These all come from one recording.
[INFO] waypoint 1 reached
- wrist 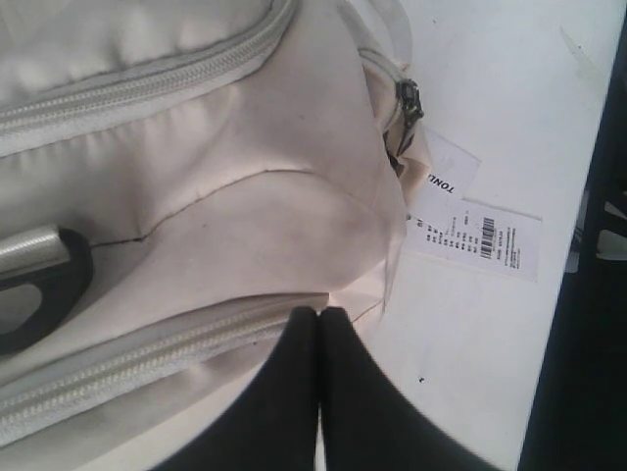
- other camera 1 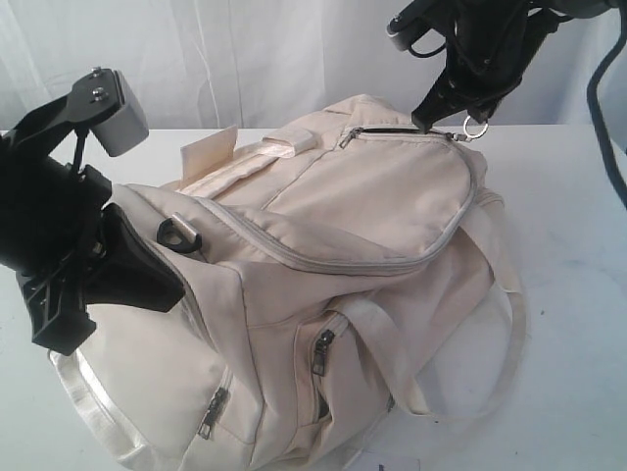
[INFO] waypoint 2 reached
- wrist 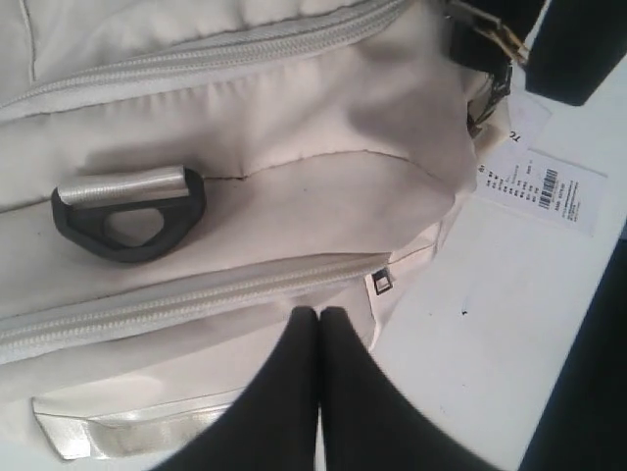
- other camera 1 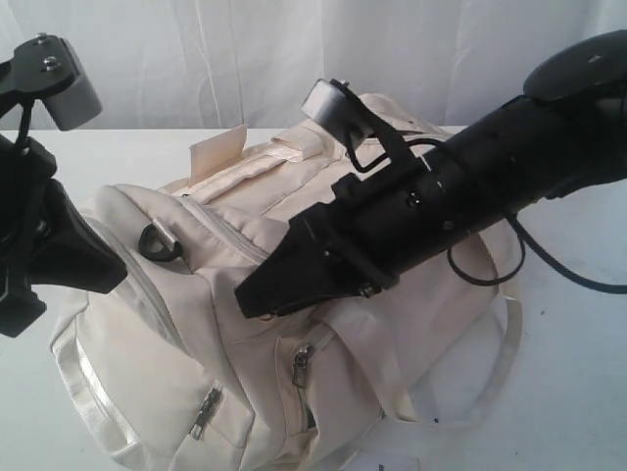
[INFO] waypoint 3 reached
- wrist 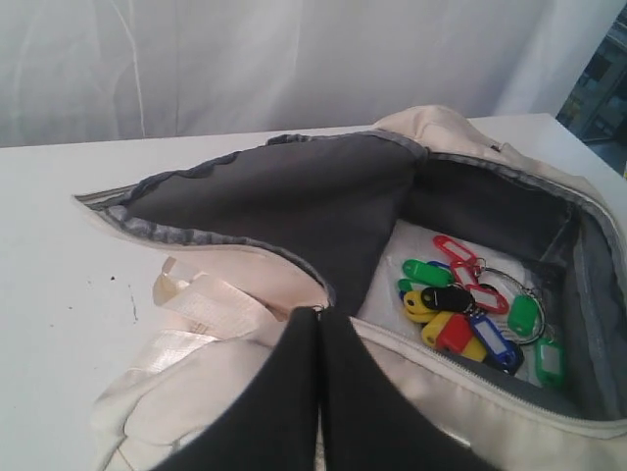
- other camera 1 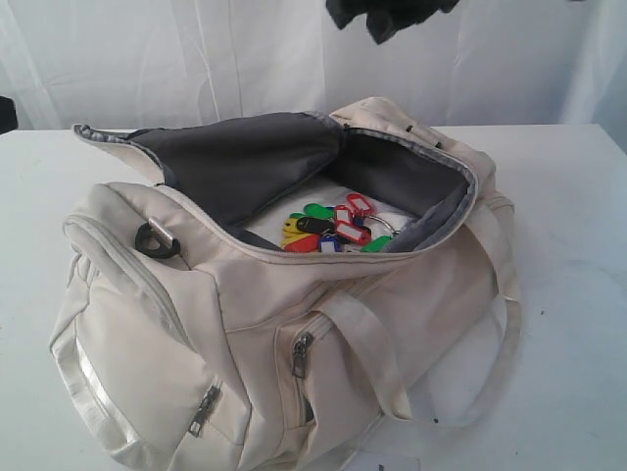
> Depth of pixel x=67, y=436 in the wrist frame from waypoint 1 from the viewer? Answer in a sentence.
The distance from the camera to pixel x=67, y=436 in the wrist frame from waypoint 1 comes out to 12.6 cm.
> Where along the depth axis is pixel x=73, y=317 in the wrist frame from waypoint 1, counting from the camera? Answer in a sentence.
The photo places pixel x=73, y=317 in the wrist frame from waypoint 1 at a depth of 12.8 cm.
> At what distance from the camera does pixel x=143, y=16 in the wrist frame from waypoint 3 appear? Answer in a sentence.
The camera is separated from pixel x=143, y=16 in the wrist frame from waypoint 3 by 57.5 cm.
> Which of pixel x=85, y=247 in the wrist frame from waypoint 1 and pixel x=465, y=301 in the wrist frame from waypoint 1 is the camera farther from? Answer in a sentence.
Given pixel x=85, y=247 in the wrist frame from waypoint 1 and pixel x=465, y=301 in the wrist frame from waypoint 1, the farther one from the lens is pixel x=465, y=301 in the wrist frame from waypoint 1.
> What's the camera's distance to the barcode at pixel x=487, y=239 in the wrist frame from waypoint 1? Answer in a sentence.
The barcode at pixel x=487, y=239 in the wrist frame from waypoint 1 appears at a camera distance of 35.2 cm.
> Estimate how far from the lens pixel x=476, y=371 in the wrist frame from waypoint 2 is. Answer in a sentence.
Relative to the camera, pixel x=476, y=371 in the wrist frame from waypoint 2 sits at a depth of 33.5 cm.
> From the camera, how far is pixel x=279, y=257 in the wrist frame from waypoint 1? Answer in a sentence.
Seen from the camera, pixel x=279, y=257 in the wrist frame from waypoint 1 lies at a depth of 13.6 cm.
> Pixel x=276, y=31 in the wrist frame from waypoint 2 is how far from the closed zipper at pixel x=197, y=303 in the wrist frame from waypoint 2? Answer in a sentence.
The 3D distance between the closed zipper at pixel x=197, y=303 in the wrist frame from waypoint 2 and pixel x=276, y=31 in the wrist frame from waypoint 2 comes to 10.2 cm.
